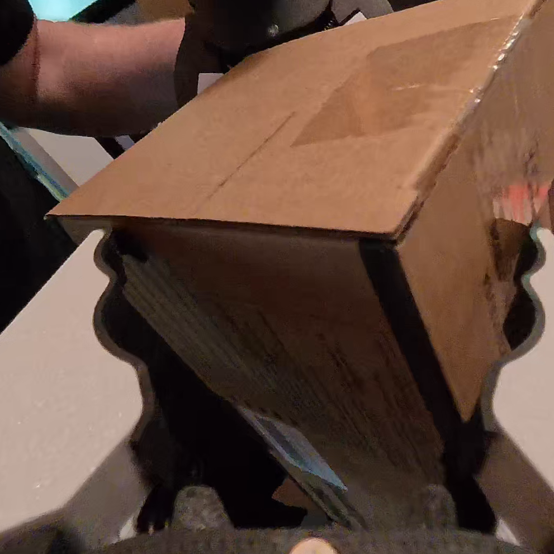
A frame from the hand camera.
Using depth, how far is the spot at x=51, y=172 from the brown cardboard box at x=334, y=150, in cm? 178.6 centimeters
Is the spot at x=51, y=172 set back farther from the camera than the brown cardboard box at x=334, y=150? yes
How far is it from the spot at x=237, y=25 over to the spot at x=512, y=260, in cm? 18.1 centimeters
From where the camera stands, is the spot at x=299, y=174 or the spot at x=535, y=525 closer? the spot at x=535, y=525
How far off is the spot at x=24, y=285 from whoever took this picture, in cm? 33.1 centimeters
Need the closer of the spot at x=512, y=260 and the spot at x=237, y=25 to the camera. the spot at x=512, y=260
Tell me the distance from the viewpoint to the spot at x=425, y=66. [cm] 11.9 centimeters
